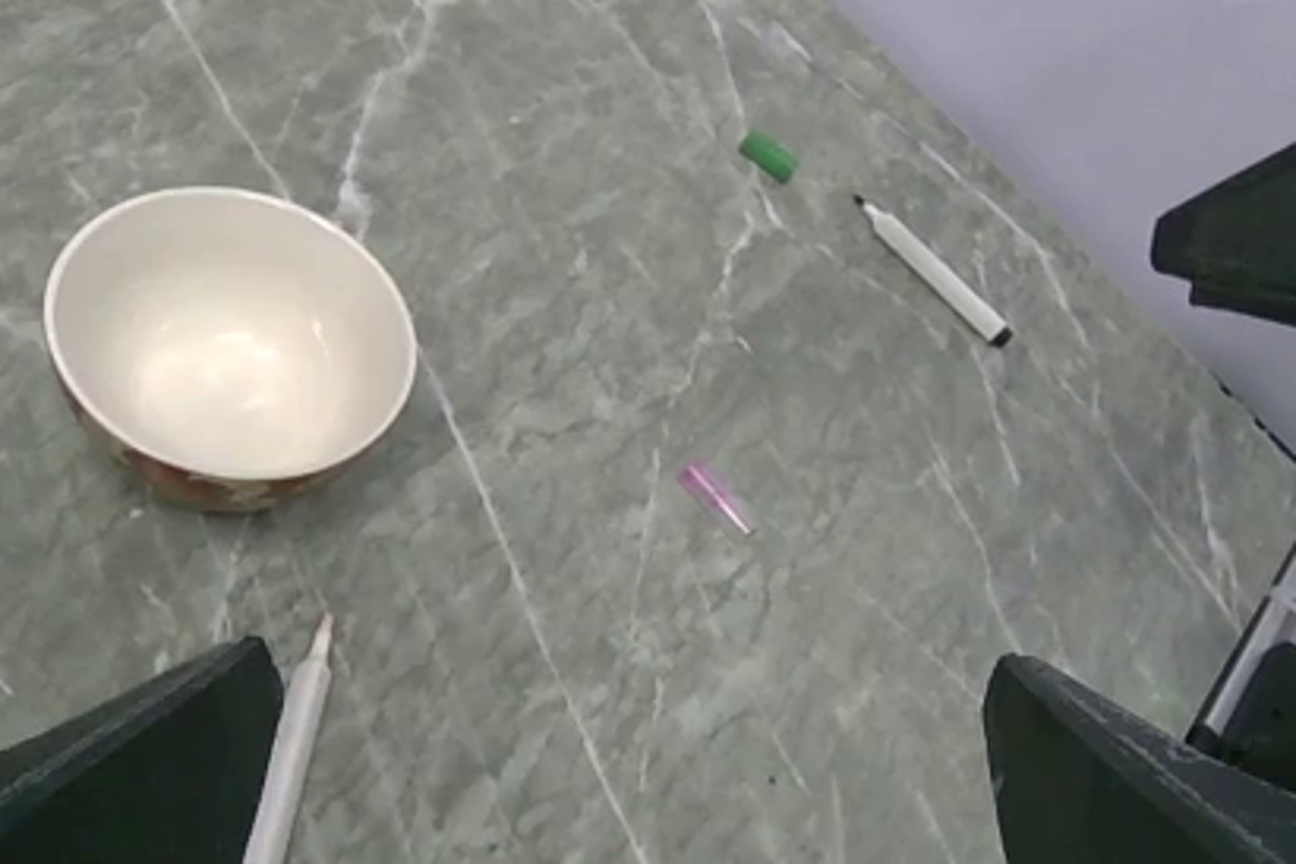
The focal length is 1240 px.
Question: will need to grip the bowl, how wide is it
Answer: 0.112 metres

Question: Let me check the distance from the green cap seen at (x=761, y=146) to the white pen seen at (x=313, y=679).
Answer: 0.383 metres

